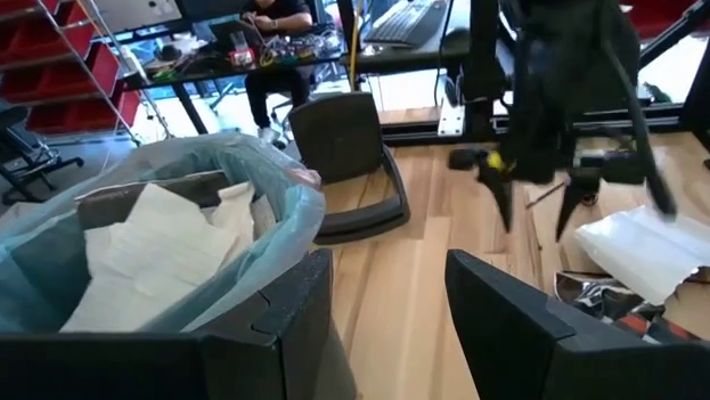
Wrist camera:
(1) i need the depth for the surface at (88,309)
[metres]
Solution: 0.279 m.
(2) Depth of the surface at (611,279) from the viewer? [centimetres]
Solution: 44.2 cm.
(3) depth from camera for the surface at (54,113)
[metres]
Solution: 3.336 m.
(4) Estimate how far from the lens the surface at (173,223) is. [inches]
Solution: 11.7 in.
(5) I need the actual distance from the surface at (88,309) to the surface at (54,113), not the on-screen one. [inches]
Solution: 159.9 in.
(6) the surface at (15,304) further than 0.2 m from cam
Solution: Yes.
